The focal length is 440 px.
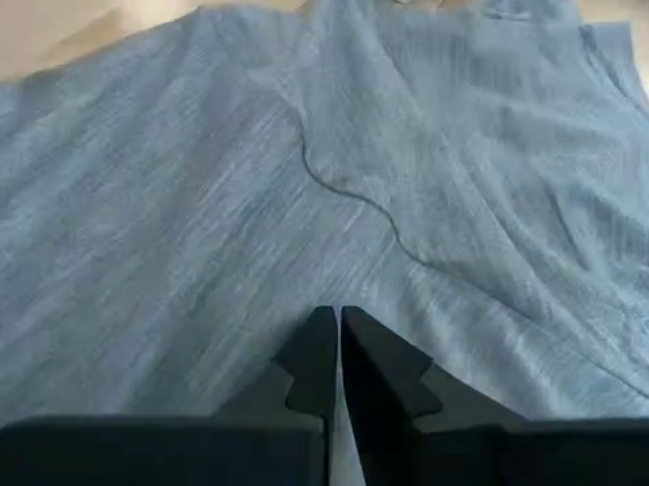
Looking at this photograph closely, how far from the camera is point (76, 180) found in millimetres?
123

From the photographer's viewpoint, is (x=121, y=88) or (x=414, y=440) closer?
(x=414, y=440)

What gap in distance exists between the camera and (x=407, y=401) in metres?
0.062

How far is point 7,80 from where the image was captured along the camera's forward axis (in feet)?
0.426

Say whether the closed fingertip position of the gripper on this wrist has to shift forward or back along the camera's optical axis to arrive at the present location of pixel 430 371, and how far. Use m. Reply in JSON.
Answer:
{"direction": "back", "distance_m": 0.038}

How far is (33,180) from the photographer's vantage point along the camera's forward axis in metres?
0.119

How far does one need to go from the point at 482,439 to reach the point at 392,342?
0.043 m

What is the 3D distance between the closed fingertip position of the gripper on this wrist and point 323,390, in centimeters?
4.5

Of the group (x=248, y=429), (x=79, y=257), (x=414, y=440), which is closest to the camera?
(x=248, y=429)

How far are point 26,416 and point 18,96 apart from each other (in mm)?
95

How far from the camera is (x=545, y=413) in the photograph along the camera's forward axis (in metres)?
0.135

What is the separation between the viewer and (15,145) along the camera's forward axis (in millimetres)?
122

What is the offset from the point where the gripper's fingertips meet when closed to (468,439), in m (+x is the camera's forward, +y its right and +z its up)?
(-0.066, 0.011, 0.001)

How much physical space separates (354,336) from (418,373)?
1.9 cm

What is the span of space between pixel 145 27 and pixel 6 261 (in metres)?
0.099

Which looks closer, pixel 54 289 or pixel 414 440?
pixel 414 440

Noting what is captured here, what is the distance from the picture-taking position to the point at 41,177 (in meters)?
0.120

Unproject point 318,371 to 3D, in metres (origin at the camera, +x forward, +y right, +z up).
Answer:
(0.070, -0.001, -0.021)

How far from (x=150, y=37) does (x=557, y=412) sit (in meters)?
0.183

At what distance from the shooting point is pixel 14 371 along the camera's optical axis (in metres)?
0.099

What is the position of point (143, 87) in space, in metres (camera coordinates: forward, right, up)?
(0.143, -0.061, 0.052)

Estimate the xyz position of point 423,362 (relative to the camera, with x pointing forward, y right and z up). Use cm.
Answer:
(7.5, 1.7, -2.0)

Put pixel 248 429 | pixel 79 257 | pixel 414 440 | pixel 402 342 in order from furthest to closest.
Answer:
pixel 79 257
pixel 402 342
pixel 414 440
pixel 248 429

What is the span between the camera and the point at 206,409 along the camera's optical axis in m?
0.108

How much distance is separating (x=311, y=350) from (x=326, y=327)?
0.040 feet
